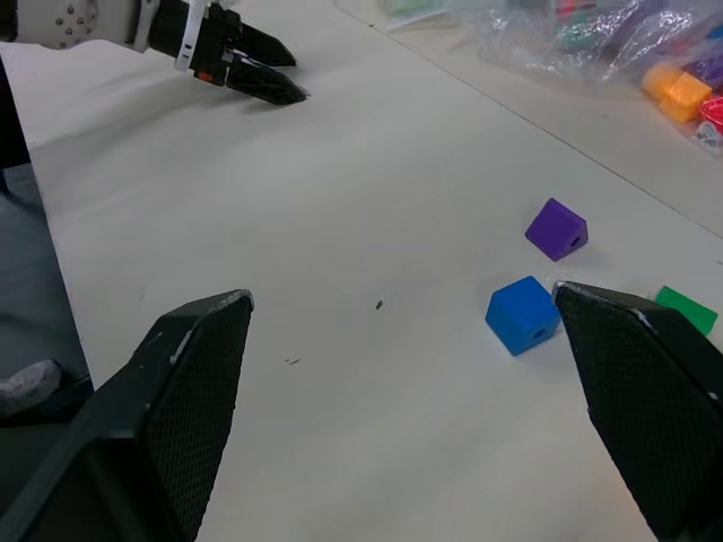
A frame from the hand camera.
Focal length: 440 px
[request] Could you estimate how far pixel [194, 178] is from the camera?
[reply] 0.369 meters.
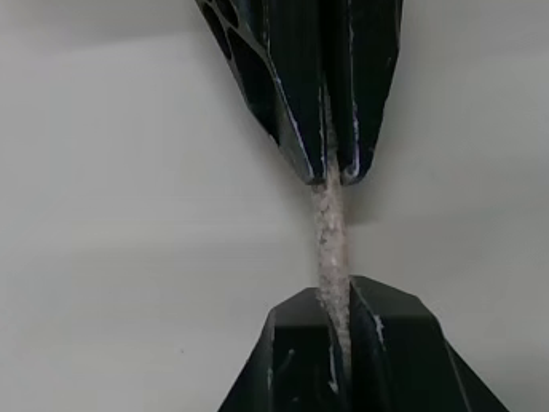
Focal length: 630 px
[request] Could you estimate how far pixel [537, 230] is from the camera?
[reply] 0.111 meters.
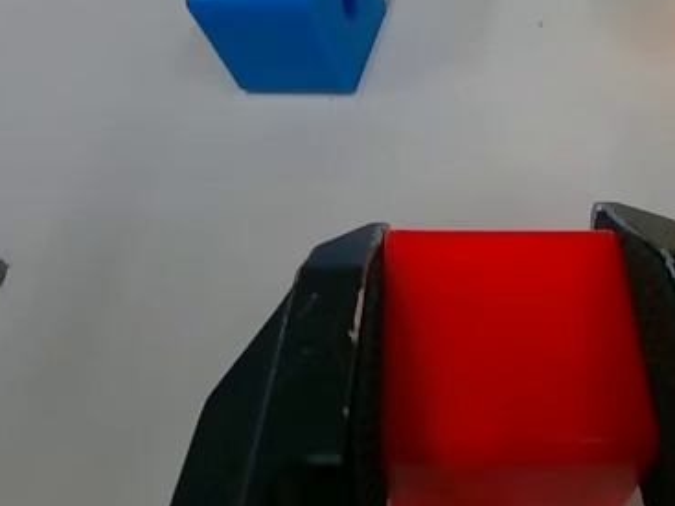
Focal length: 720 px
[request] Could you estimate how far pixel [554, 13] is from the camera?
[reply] 0.155 meters.
